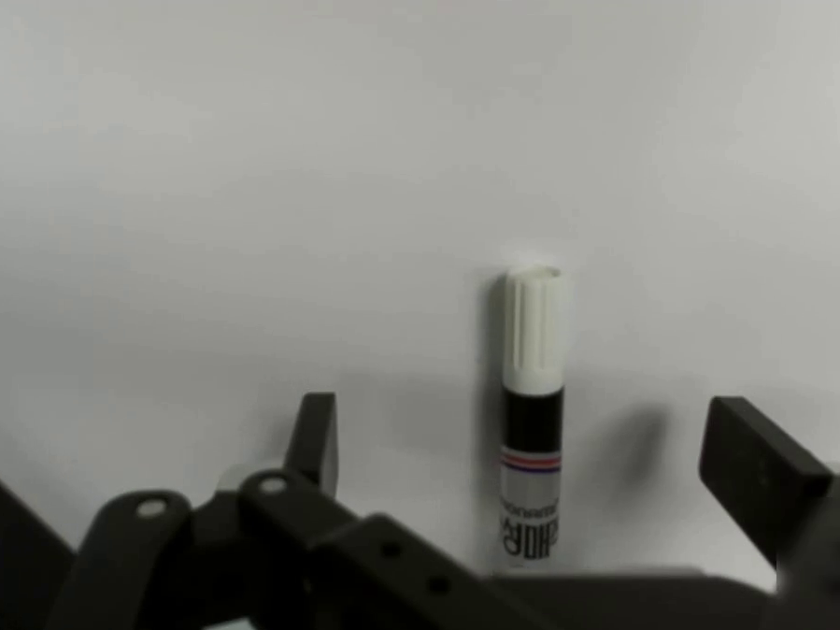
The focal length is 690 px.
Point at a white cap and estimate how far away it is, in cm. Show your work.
Pixel: (535, 283)
Endpoints: (533, 395), (538, 265)
Size in pixels = √((538 - 533)² + (395 - 265)²) = 130 px
Actual size ≈ 3.1 cm
Depth = focal length · actual size / size in pixels = 690 · 3.1 / 130 = 16.5 cm
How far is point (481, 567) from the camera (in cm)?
20.0
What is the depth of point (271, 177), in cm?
16.0
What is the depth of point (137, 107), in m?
0.155
